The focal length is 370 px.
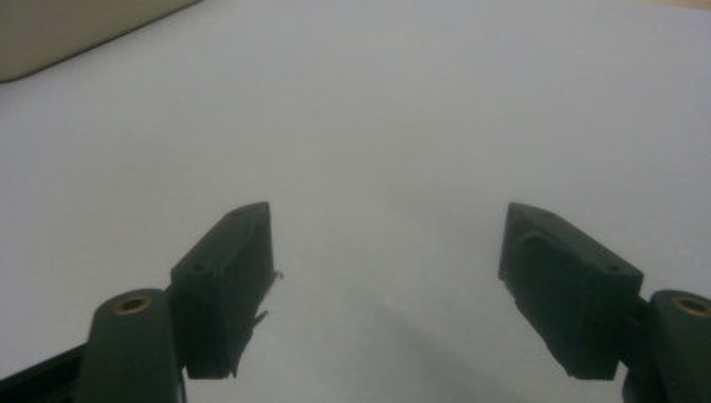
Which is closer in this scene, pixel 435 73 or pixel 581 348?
pixel 581 348

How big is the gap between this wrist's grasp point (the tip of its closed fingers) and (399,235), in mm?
71

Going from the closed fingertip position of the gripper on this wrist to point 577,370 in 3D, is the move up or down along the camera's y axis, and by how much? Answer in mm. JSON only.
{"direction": "down", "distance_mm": 27}

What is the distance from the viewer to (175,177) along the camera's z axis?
0.740 feet

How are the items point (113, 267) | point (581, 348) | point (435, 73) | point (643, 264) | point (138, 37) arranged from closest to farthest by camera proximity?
point (581, 348), point (643, 264), point (113, 267), point (435, 73), point (138, 37)

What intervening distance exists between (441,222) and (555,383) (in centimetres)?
8.2

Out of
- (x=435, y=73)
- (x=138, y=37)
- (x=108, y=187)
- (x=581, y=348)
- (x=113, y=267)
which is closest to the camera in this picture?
(x=581, y=348)

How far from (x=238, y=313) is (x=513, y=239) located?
6.7 cm

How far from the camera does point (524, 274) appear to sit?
0.09 metres

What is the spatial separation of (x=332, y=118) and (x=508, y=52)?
0.488 feet

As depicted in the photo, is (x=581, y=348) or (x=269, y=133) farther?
(x=269, y=133)

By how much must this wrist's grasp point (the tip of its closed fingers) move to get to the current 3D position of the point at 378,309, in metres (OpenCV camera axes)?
(0.001, 0.040, 0.045)

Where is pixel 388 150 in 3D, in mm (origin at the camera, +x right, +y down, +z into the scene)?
(20, -31, 222)

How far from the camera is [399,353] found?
0.474 feet

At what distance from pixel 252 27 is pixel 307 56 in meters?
0.09

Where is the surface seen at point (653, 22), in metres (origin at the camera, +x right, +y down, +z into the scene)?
(0.236, -0.142, 0.287)

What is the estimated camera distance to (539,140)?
0.21 m

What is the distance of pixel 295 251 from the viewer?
0.18 meters

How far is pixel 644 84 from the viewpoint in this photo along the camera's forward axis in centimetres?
23.8

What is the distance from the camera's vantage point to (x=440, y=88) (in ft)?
0.85

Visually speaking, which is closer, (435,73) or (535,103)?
(535,103)

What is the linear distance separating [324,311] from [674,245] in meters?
0.16

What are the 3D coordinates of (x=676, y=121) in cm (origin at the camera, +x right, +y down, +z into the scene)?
(18.9, -4.7, 21.3)

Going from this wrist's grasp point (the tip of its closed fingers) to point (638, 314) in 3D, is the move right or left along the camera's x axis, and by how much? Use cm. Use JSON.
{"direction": "right", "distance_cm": 4.3}

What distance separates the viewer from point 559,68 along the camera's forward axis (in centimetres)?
25.9

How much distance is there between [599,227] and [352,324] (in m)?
0.12

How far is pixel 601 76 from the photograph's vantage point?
0.25 metres
